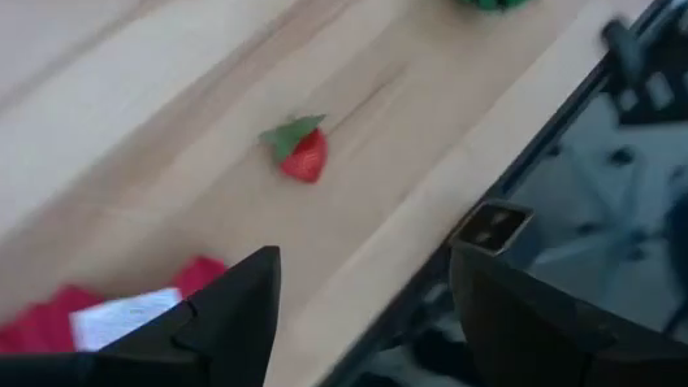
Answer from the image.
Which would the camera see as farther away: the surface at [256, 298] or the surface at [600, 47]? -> the surface at [600, 47]
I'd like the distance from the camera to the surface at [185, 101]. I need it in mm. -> 226 mm
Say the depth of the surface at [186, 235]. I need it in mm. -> 230 mm
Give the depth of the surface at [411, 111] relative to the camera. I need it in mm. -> 286 mm
